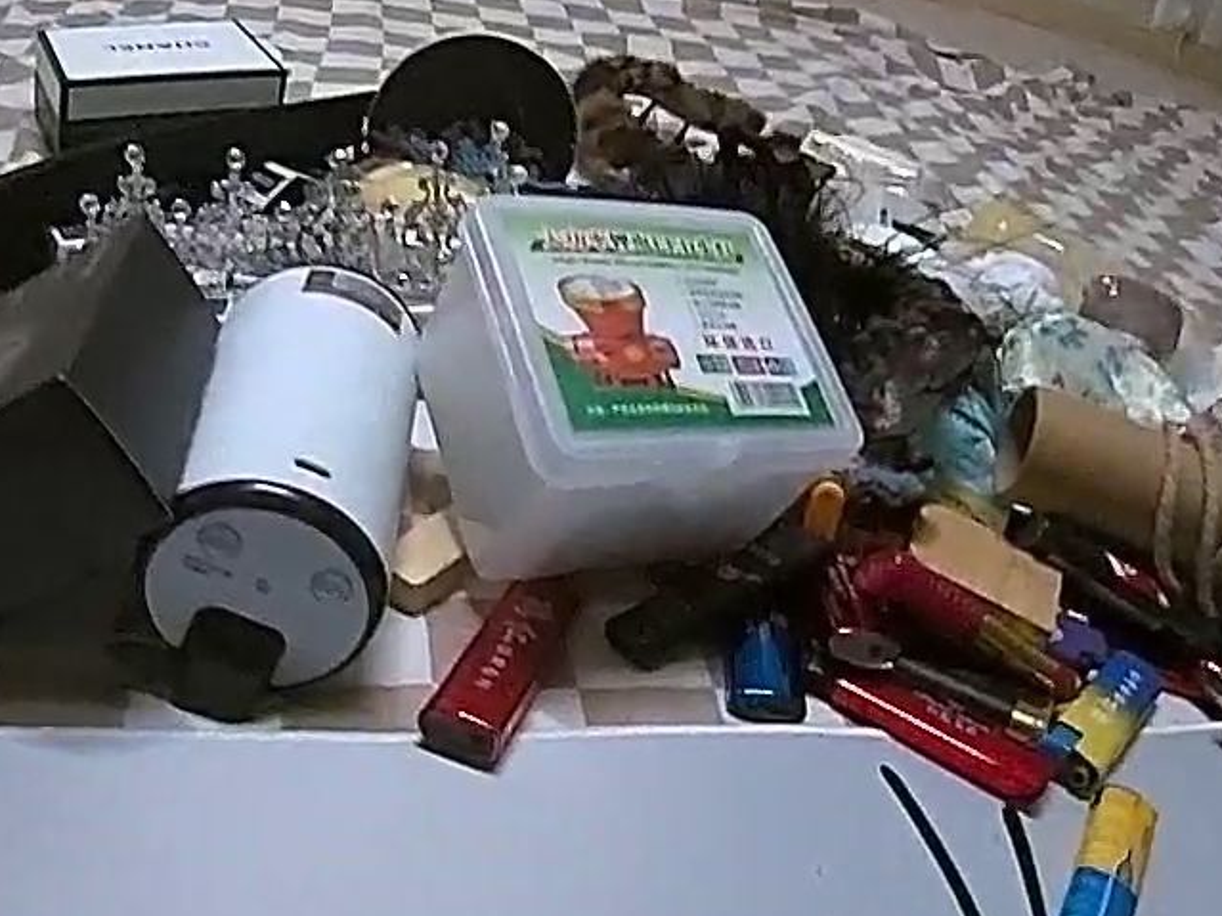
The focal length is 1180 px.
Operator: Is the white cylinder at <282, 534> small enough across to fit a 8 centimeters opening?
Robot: yes
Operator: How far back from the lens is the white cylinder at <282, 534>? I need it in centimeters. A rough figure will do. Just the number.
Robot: 26
